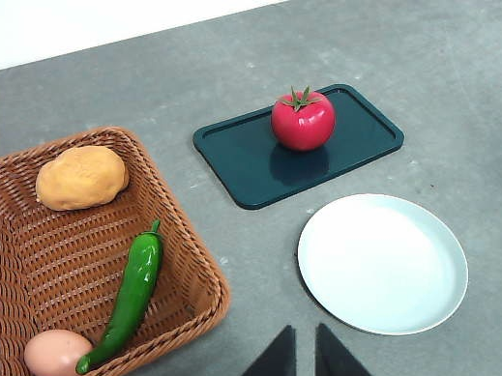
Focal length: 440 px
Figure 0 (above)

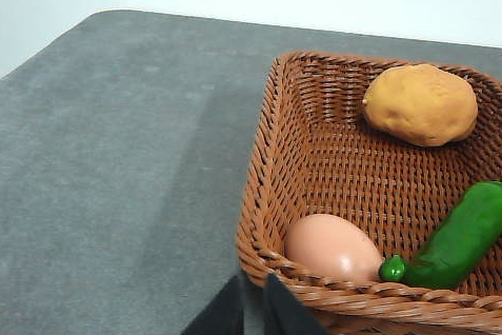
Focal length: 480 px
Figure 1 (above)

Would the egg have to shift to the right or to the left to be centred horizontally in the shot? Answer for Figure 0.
Right.
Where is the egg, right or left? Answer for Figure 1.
Right.
